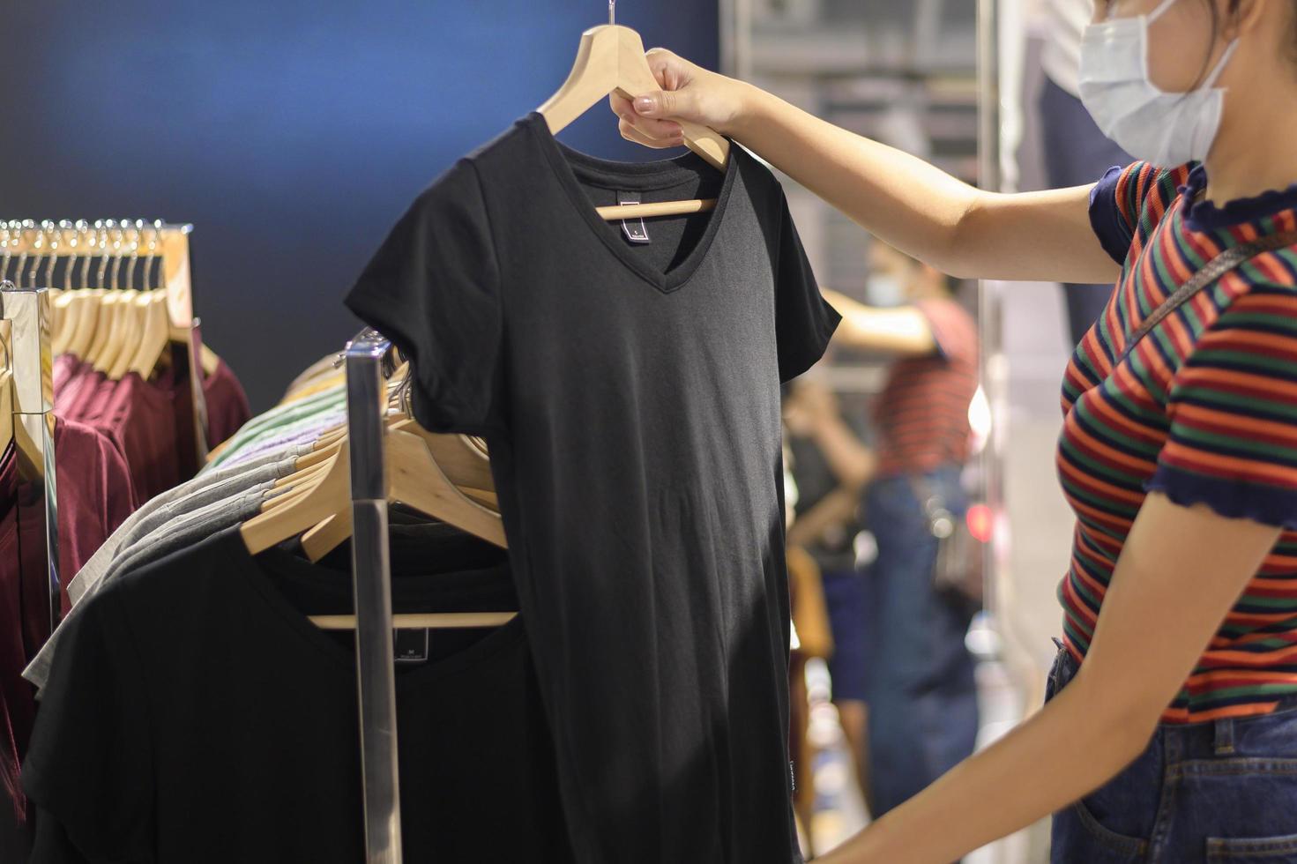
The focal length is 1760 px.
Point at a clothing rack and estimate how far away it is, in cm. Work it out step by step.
Location: (372, 602)
Endpoints: (365, 333), (384, 863)
Span in pixels = √((384 - 365)² + (863 - 333)²) = 530 px
True span ≈ 69.1 cm
Depth = focal length × true span / span in pixels = 1760 × 69.1 / 530 = 229.5 cm
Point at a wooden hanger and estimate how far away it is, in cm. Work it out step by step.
Location: (404, 488)
Endpoints: (245, 522), (503, 534)
Span in pixels = √((503 - 245)² + (534 - 522)²) = 258 px
True span ≈ 36.7 cm
Depth = focal length × true span / span in pixels = 1760 × 36.7 / 258 = 250.4 cm
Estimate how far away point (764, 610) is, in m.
2.557
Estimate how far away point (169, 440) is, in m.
3.563
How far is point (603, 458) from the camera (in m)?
2.345
